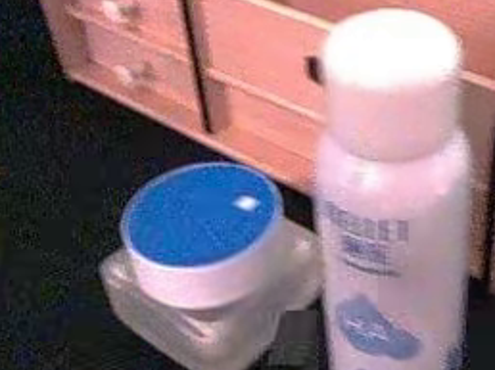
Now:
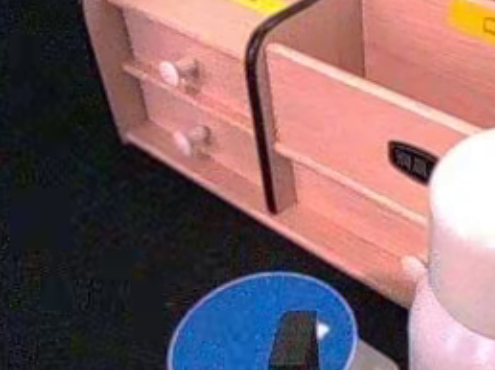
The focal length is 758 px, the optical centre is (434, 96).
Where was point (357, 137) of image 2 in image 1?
[279, 56]
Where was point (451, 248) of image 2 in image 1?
[340, 91]
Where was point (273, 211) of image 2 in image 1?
[209, 131]
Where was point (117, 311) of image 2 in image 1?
[73, 216]
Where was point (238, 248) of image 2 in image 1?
[179, 163]
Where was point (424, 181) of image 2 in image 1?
hidden
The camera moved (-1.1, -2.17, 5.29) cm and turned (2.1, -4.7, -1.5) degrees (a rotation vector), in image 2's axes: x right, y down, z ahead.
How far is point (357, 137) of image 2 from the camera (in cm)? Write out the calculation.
Same point in image 1: (279, 56)
Lens distortion: small
Corrected for the turn = (279, 56) rotated by (-2.1, 4.7, 1.5) degrees = (344, 81)
Shift in y = 81 − 137 = -56 px
Pixels from centre = 81 − 96 = -15 px
Depth = (focal length × move down − pixels from centre × move ahead) / shift = (758 × (-2.17) − (-15) × 5.29) / (-56) = (-1644.86 − (-79.35)) / (-56) = -1565.51 / (-56) = 28.0 cm
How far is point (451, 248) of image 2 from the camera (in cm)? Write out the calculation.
Same point in image 1: (340, 91)
Lens distortion: small
Corrected for the turn = (340, 91) rotated by (-2.1, 4.7, 1.5) degrees = (402, 117)
Shift in y = 117 − 248 = -131 px
Pixels from centre = 117 − 96 = 21 px
Depth = (focal length × move down − pixels from centre × move ahead) / shift = (758 × (-2.17) − 21 × 5.29) / (-131) = (-1644.86 − 111.09) / (-131) = -1755.95 / (-131) = 13.4 cm
